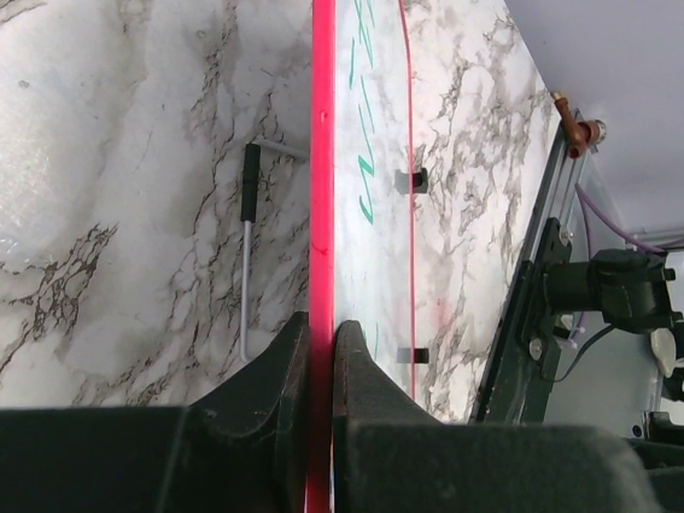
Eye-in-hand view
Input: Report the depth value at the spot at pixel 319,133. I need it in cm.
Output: It's about 13.2 cm away.
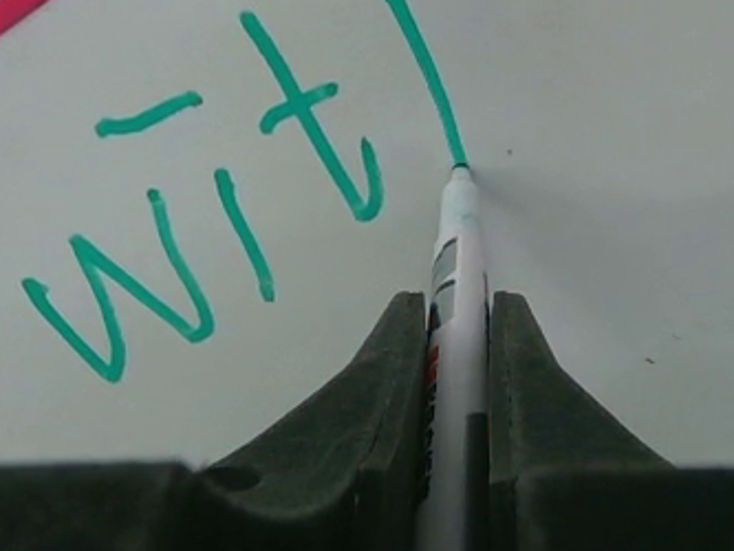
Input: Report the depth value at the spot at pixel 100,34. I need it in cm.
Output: It's about 17.9 cm away.
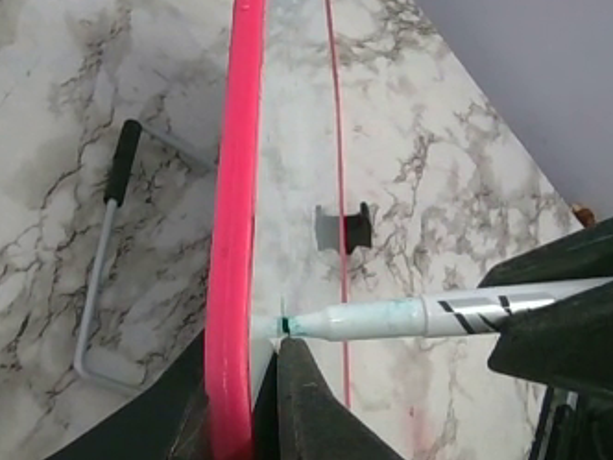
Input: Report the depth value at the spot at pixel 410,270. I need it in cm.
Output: It's about 52.5 cm away.
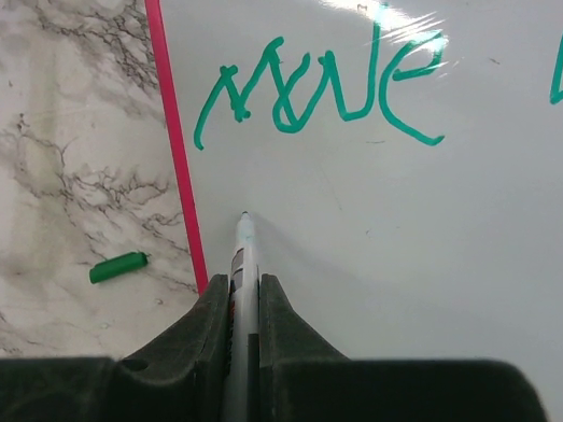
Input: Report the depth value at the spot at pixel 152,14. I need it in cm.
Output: It's about 16.7 cm away.
